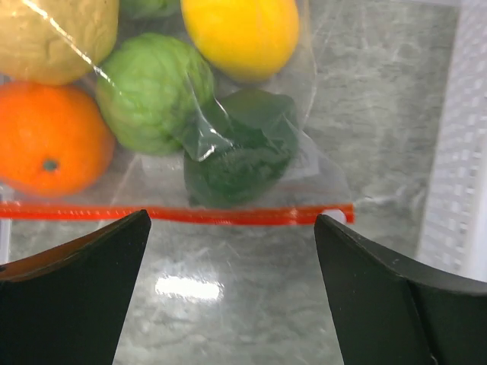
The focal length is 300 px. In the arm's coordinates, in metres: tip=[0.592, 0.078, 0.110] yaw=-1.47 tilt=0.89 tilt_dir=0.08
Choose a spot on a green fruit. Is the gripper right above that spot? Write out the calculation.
Green fruit: pixel (154, 80)
Spot straight below the gripper: (232, 211)
Offset right in the image: about -0.043 m
Offset up in the image: about 0.075 m
Image right, in the arm's axes = (cos(yaw), sin(yaw)) = (cos(-1.47), sin(-1.47)) = (0.101, -0.995)
Image up, in the arm's axes = (-sin(yaw), cos(yaw)) = (0.995, 0.101)
Move = offset right * image right + offset up * image up = -0.043 * (0.101, -0.995) + 0.075 * (0.995, 0.101) = (0.070, 0.050) m
Target = tip + move = (0.592, 0.078) + (0.070, 0.050) = (0.662, 0.128) m
Distance to move = sqrt(0.070^2 + 0.050^2) = 0.086 m
Lined up (within 0.02 m)? 0.086 >= 0.02, so no
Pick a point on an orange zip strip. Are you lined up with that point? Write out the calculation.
Orange zip strip: pixel (291, 216)
Spot straight below the gripper: (232, 211)
Offset right in the image: about 0.039 m
Offset up in the image: about -0.003 m
Image right, in the arm's axes = (cos(yaw), sin(yaw)) = (cos(-1.47), sin(-1.47)) = (0.101, -0.995)
Image up, in the arm's axes = (-sin(yaw), cos(yaw)) = (0.995, 0.101)
Move = offset right * image right + offset up * image up = 0.039 * (0.101, -0.995) + (-0.003) * (0.995, 0.101) = (0.001, -0.039) m
Target = tip + move = (0.592, 0.078) + (0.001, -0.039) = (0.593, 0.039) m
Distance to move = sqrt(0.001^2 + (-0.039)^2) = 0.039 m
Lined up (within 0.02 m)? 0.039 >= 0.02, so no
